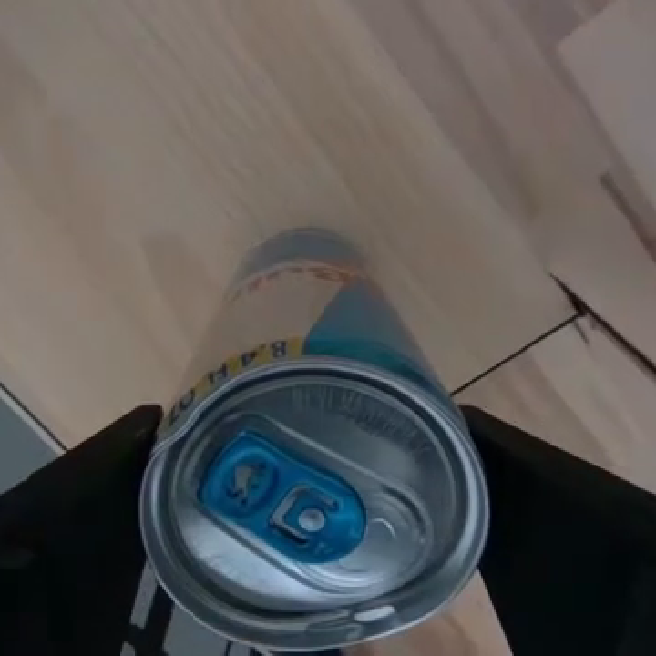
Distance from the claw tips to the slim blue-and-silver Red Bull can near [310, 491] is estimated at 2.1 cm.
